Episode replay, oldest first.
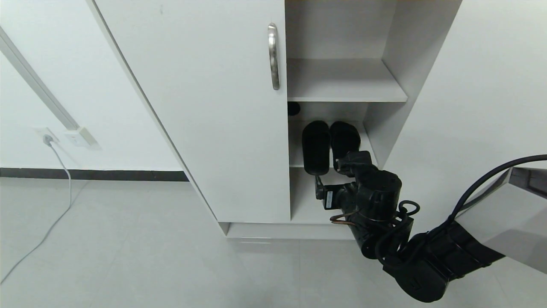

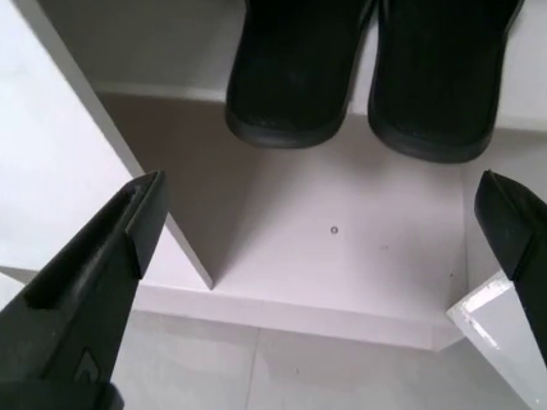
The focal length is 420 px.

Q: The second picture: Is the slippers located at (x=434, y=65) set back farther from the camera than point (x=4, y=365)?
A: Yes
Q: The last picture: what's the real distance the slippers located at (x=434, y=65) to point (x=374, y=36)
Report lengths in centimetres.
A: 4 cm
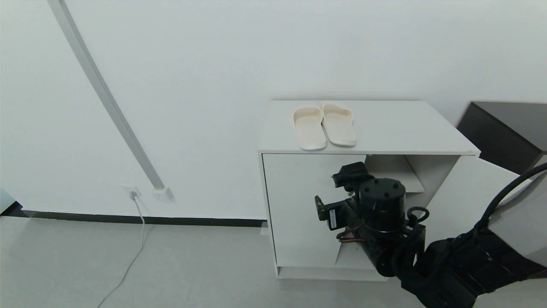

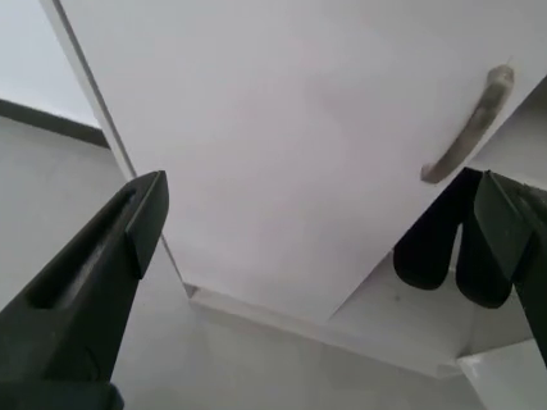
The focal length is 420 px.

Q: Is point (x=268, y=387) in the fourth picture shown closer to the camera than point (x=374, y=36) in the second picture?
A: No
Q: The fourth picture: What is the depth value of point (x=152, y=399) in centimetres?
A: 71 cm
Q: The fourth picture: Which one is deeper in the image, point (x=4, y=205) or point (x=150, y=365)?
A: Point (x=4, y=205)
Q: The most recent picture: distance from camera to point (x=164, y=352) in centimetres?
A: 75 cm
